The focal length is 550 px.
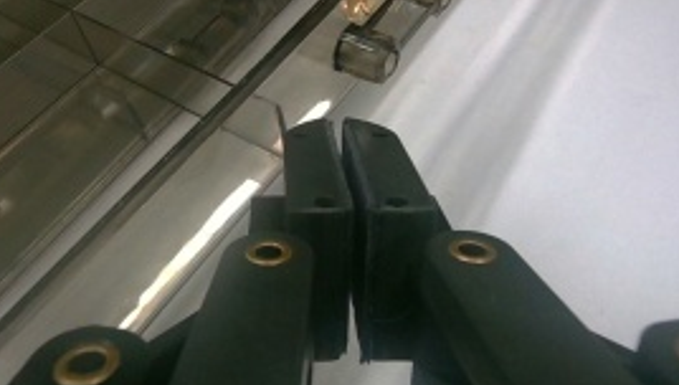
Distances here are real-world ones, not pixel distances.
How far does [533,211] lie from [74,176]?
0.14 m

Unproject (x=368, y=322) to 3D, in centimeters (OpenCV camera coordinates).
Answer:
(0.4, 1.8, 7.9)

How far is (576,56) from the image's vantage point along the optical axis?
0.583 ft

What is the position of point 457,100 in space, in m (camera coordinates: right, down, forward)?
(0.036, -0.029, 0.173)

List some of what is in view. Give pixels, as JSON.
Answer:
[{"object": "small clear handle", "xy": [391, 24]}]

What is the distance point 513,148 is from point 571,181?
0.02 metres

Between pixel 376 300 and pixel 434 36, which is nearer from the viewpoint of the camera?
pixel 376 300

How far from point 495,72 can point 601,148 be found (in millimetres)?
41

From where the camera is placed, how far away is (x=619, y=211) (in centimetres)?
14.3

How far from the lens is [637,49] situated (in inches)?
6.96

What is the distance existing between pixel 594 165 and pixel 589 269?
0.03m

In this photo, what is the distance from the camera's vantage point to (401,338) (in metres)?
0.08

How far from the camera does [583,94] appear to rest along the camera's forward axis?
168mm

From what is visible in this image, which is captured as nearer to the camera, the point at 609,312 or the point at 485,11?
the point at 609,312

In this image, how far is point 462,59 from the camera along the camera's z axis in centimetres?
18.3

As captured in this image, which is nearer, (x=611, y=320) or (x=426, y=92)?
(x=611, y=320)

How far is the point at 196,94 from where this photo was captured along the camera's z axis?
186mm

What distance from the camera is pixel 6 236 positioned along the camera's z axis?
0.529 ft
